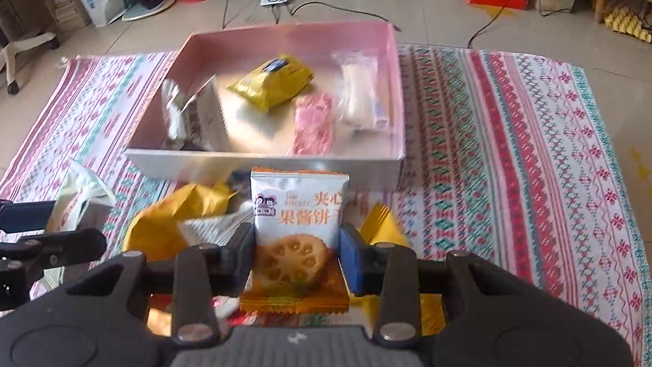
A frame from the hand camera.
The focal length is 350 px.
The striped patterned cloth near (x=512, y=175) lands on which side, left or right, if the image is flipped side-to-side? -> left
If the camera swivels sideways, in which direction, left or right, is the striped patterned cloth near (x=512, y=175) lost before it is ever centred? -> left
